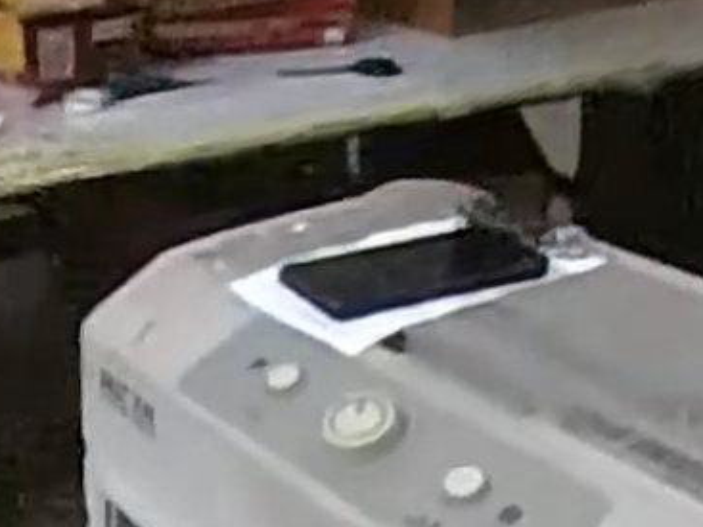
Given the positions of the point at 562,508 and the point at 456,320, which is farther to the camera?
the point at 456,320

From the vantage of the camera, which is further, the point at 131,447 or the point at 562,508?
the point at 131,447

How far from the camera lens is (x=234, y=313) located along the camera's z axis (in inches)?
33.39

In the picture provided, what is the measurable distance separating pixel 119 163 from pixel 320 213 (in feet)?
1.902

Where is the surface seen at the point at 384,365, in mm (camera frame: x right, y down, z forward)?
(17, 59, 794)

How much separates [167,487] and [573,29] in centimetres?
135.9

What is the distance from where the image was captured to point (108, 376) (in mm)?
884

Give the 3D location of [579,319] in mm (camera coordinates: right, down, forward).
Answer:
(135, 36, 872)

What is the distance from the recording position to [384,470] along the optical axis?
2.339ft

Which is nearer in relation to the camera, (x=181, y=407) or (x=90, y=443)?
(x=181, y=407)

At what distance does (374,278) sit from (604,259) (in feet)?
0.475

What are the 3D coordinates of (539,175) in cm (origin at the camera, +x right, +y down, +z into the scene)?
(27.5, -13.0, 219.0)

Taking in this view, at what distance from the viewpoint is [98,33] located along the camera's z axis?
1.772 metres

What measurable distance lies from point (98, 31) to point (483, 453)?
119.7 centimetres

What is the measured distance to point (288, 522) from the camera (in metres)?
0.753

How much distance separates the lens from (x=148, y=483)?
2.743 feet

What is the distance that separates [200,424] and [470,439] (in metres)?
0.167

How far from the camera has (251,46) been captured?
203.6 centimetres

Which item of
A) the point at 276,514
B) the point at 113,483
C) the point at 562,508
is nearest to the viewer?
the point at 562,508

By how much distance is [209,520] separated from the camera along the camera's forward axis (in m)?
0.811

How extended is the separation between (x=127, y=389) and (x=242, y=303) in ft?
0.327

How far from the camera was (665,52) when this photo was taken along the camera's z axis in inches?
80.58

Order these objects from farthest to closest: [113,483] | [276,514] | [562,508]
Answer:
[113,483], [276,514], [562,508]
